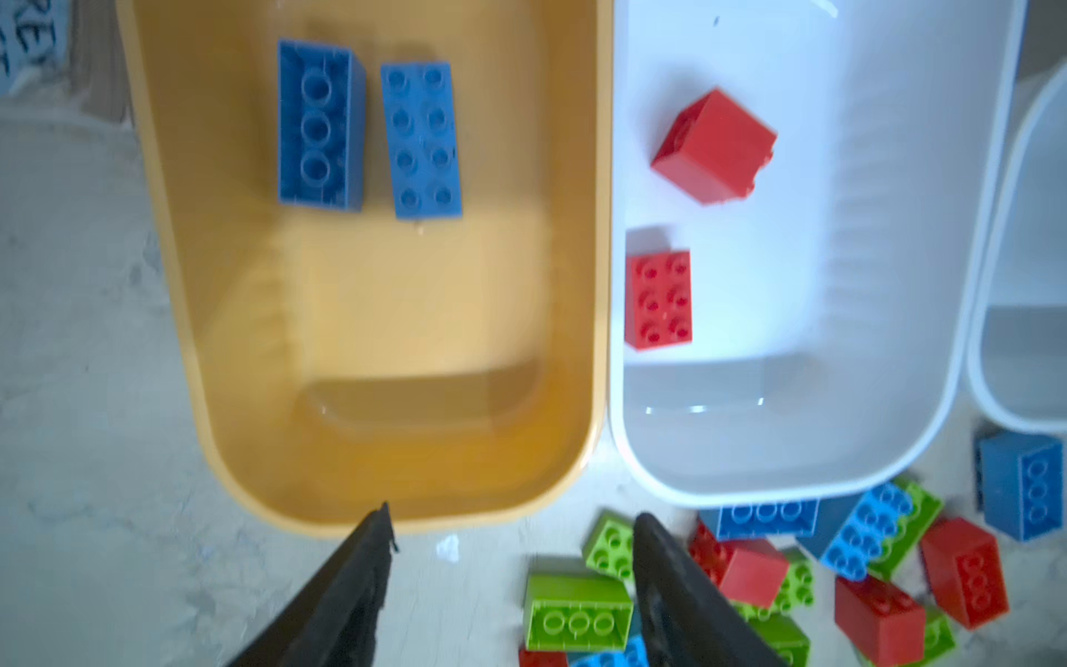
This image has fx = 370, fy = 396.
1. Horizontal direction for moving the blue brick at x=417, y=84 to the lime green lego at x=579, y=610? (left/right)
1) right 2) left
1)
2. Is the blue brick at x=417, y=84 less than 5 centimeters wide from edge to edge?
1) No 2) Yes
2)
3. Taking the blue brick at x=417, y=84 as the fixed target, in which direction, right or left, must the red lego at x=717, y=147 travel within the frame?
1) left 2) right
1)
4. which way does the lime green lego at x=579, y=610 move in the image to get to the blue brick at x=417, y=84, up or down?
1) down 2) up
2)
5. Picture-wise, is the red lego at x=717, y=147 up or down from the lime green lego at x=579, y=610?
1) down 2) up
2)
